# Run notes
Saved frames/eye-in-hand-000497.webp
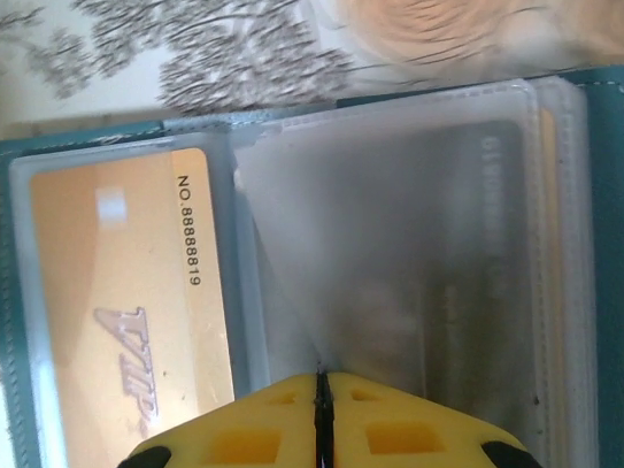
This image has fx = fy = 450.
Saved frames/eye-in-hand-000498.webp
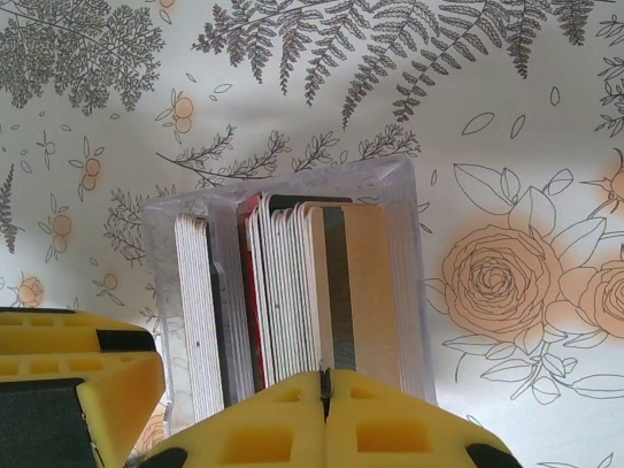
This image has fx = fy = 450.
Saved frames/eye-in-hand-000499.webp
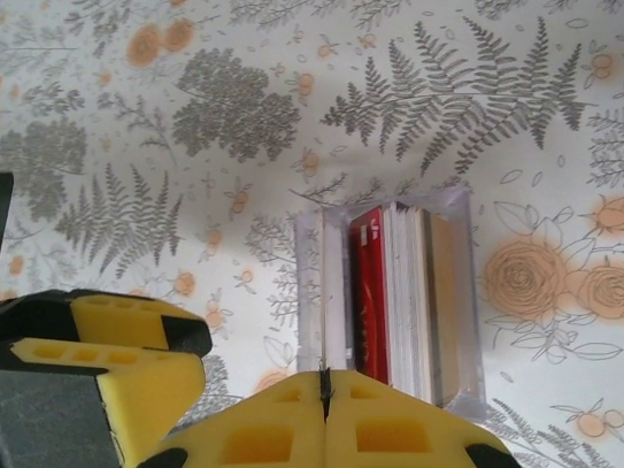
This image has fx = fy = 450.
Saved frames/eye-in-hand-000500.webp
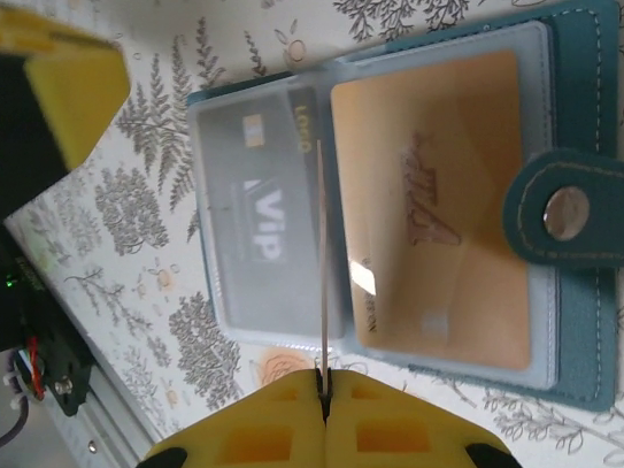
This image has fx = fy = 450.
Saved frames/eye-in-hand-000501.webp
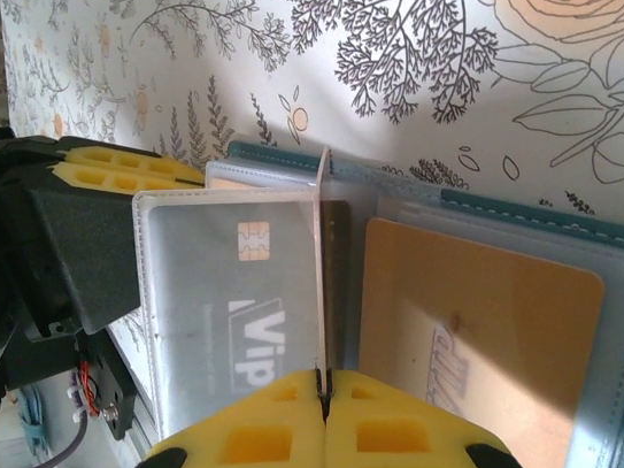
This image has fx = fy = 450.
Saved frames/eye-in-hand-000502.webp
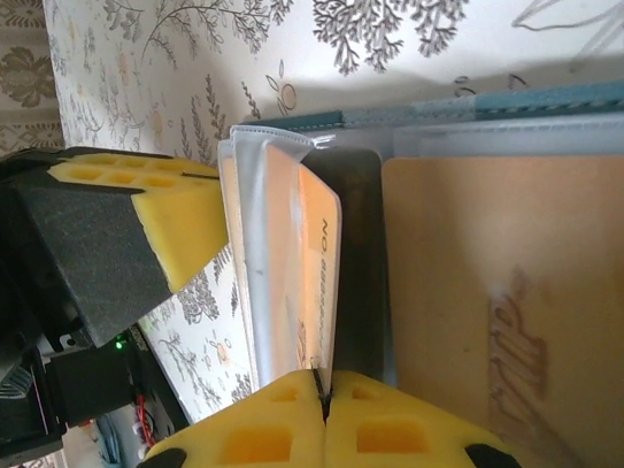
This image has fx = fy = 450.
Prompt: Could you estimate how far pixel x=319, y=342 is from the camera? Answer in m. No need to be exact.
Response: I'd say 0.08 m.

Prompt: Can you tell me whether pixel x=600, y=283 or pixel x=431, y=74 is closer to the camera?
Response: That's pixel x=600, y=283.

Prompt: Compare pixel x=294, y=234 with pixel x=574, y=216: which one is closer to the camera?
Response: The closer one is pixel x=574, y=216.

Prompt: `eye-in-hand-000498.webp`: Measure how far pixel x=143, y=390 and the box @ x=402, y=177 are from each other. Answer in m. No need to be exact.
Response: Best guess: 0.12 m.

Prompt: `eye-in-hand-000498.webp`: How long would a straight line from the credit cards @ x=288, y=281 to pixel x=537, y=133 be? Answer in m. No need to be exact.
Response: It's about 0.11 m.

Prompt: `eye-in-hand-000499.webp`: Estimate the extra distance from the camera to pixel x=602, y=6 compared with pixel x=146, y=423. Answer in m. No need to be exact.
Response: Estimated 0.09 m.

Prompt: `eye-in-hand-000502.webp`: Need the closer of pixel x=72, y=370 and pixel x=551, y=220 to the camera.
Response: That would be pixel x=551, y=220.

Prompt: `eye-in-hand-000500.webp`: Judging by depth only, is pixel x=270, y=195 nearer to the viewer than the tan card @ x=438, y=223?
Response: No.

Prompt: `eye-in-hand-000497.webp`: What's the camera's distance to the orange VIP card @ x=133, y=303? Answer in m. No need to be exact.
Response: Maybe 0.11 m.

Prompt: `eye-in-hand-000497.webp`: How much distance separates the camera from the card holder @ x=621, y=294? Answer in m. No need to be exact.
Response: Maybe 0.09 m.

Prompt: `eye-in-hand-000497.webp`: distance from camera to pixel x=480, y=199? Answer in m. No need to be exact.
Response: About 0.09 m.

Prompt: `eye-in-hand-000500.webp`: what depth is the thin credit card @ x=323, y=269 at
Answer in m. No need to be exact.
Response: 0.15 m, roughly.

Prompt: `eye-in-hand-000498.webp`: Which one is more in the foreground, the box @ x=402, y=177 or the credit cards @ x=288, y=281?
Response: The credit cards is the nearer one.

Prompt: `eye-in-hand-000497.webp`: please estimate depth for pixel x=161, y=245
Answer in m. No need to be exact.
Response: That's 0.11 m.

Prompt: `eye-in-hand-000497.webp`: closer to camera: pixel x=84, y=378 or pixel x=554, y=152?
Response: Pixel x=554, y=152 is nearer.

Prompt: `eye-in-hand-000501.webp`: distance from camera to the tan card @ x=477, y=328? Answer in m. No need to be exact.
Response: I'd estimate 0.10 m.

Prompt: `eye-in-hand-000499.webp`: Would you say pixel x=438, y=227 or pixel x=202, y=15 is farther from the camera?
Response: My answer is pixel x=202, y=15.

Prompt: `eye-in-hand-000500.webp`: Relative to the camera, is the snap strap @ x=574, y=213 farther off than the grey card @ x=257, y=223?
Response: No.

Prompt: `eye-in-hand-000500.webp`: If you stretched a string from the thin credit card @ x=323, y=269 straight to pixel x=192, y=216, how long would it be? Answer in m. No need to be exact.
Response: Close to 0.10 m.

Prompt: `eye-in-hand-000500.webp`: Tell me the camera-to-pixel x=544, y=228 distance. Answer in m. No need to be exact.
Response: 0.08 m, roughly.

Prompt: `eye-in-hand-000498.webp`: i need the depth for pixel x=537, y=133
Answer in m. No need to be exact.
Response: It's about 0.15 m away.

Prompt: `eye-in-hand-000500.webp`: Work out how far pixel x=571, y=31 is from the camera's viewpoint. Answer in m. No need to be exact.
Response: Close to 0.10 m.

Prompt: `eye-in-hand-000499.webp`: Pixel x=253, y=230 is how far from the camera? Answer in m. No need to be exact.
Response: Pixel x=253, y=230 sits about 0.33 m away.

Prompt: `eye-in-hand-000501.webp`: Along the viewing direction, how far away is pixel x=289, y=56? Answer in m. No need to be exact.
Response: Close to 0.15 m.

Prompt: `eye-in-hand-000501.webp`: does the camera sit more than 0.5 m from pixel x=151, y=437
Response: No.

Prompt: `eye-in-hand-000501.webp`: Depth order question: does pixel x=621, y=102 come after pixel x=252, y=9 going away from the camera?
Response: No.

